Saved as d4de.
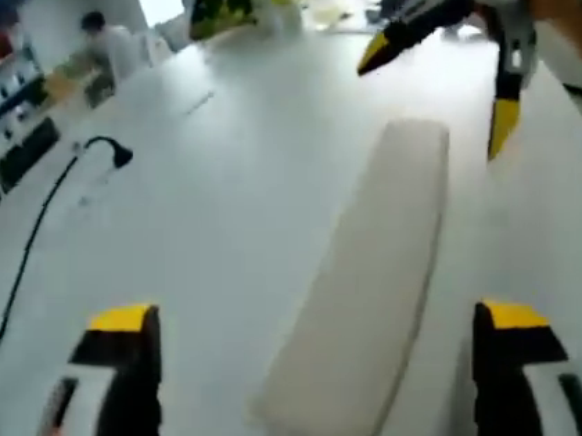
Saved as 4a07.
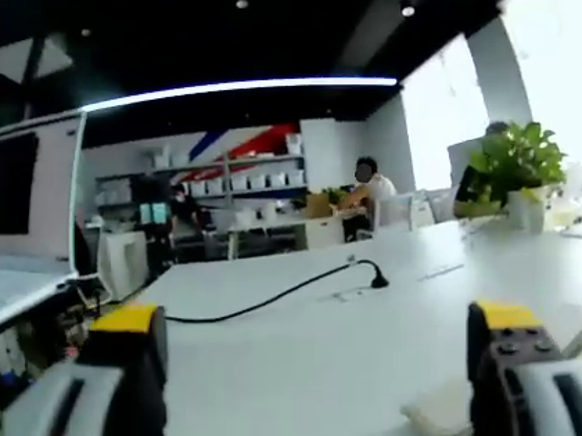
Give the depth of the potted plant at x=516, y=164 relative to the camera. Around 28.2 inches
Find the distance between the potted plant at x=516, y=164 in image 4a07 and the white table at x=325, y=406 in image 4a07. Around 35.9 inches
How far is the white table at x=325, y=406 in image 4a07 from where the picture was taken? Around 8.9 inches
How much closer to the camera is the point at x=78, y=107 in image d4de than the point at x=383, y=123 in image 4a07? 106.0 inches
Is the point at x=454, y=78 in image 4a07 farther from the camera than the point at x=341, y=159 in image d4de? Yes
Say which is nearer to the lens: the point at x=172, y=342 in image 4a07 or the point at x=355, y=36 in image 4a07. The point at x=172, y=342 in image 4a07
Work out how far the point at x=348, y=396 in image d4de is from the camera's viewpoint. Around 4.4 inches
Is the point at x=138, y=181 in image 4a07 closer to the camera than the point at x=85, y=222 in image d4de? No
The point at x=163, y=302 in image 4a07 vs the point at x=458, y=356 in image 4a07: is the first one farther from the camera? Yes
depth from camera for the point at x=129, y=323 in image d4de Around 3.6 inches
